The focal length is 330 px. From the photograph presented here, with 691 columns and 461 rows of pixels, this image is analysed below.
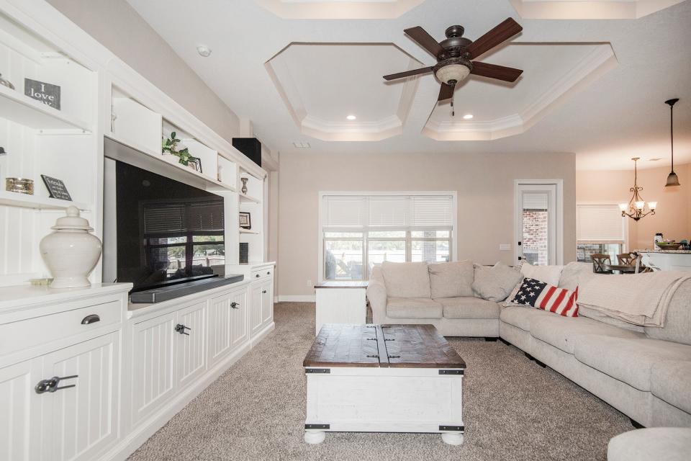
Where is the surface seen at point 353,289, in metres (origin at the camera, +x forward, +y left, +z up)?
(3.75, -0.09, -0.67)

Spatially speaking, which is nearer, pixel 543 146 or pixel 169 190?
pixel 169 190

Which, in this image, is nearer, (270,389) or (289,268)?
(270,389)

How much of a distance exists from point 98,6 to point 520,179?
6402 mm

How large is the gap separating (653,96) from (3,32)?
18.5ft

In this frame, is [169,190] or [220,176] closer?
[169,190]

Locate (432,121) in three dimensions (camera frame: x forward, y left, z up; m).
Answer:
(5.19, -1.38, 1.72)

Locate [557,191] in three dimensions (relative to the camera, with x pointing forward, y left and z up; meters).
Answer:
(6.23, -4.01, 0.73)

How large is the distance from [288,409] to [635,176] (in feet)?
30.2

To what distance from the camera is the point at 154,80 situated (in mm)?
2598

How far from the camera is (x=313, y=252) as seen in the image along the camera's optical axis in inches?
245

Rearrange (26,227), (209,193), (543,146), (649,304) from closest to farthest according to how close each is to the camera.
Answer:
(26,227) → (649,304) → (209,193) → (543,146)

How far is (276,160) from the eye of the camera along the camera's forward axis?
6027mm

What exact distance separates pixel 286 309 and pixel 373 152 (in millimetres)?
3217

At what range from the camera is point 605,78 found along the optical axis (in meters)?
3.39

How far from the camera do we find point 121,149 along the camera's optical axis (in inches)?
78.7

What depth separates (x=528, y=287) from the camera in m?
3.50

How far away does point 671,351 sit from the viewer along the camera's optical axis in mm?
1939

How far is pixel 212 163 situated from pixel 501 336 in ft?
11.3

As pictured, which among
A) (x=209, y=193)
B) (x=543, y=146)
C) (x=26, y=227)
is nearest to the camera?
(x=26, y=227)

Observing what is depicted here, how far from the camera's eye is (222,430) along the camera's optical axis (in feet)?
6.28

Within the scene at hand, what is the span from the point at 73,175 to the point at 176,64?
1.73 meters

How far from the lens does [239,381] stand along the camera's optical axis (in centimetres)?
260
